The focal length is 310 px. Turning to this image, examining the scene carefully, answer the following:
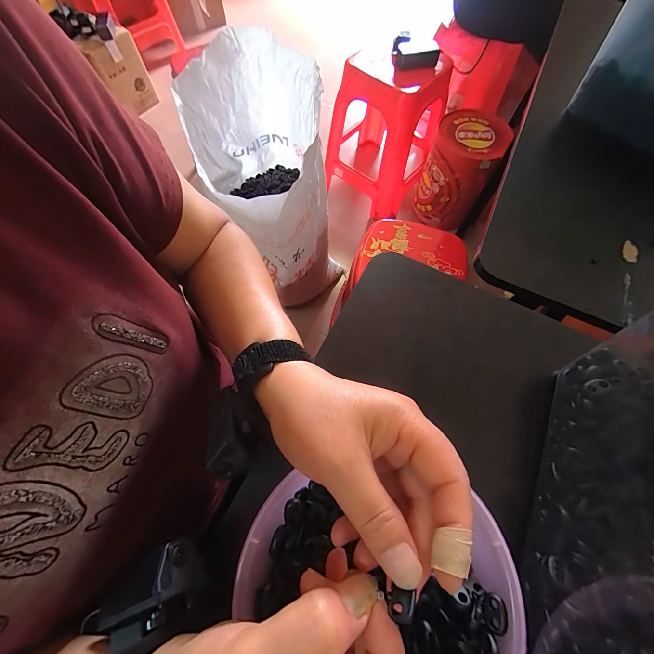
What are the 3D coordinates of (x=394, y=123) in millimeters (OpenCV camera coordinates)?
(222, -668, 1003)

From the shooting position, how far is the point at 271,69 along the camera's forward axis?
59.7 centimetres

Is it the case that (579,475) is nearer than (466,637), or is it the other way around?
(466,637)

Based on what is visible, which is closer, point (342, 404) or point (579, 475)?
point (342, 404)

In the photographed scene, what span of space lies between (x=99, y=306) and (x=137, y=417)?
78 mm

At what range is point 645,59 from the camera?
1.382ft

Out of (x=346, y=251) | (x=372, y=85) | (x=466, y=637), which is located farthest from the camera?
(x=346, y=251)

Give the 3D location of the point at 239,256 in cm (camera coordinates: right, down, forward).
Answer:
(-8.3, -6.6, 28.8)

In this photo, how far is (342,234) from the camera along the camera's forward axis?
135.6cm

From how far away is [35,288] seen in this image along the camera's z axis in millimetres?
154

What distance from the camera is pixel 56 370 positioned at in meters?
0.17

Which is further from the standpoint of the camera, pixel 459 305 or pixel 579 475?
pixel 459 305

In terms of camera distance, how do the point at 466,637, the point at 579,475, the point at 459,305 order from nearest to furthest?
the point at 466,637 → the point at 579,475 → the point at 459,305

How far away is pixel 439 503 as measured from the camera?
15.1 centimetres

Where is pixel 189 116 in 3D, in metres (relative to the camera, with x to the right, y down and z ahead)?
(-0.249, -0.383, 0.558)

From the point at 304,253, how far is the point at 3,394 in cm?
59.8

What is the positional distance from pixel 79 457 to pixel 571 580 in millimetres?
336

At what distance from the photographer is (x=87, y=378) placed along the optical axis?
0.18 meters

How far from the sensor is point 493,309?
1.111 feet

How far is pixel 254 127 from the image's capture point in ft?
2.37

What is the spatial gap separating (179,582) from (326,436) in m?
0.13

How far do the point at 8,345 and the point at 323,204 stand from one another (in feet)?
2.16

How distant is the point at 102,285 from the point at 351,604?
0.22 m
